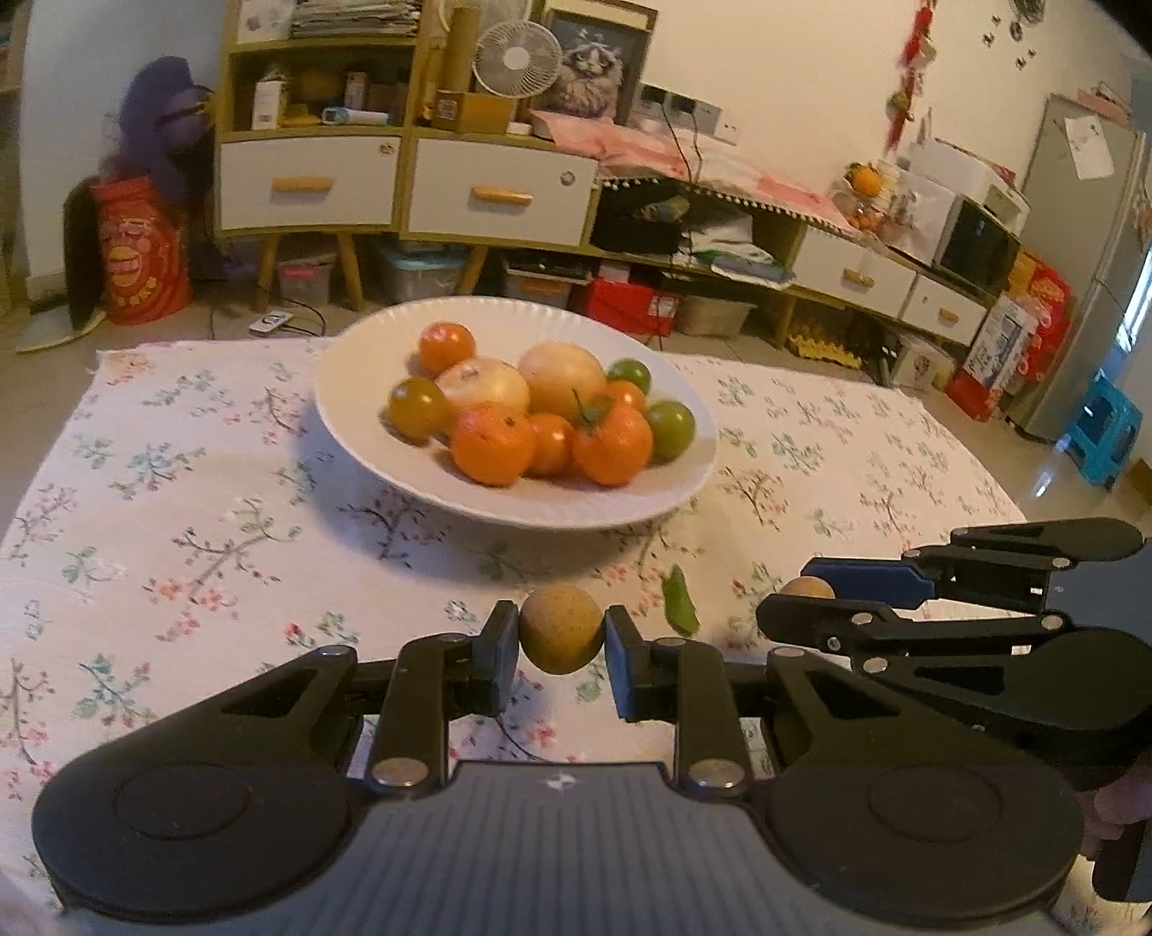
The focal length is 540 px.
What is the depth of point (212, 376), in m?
0.287
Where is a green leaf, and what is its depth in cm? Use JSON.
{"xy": [681, 610], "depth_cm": 23.2}
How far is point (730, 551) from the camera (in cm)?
26.4
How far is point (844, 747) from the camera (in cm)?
6.0
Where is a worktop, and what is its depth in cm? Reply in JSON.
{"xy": [181, 519], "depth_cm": 20.3}
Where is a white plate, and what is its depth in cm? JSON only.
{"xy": [346, 404], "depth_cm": 23.6}
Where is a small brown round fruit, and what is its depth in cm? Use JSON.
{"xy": [560, 627], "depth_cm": 13.9}
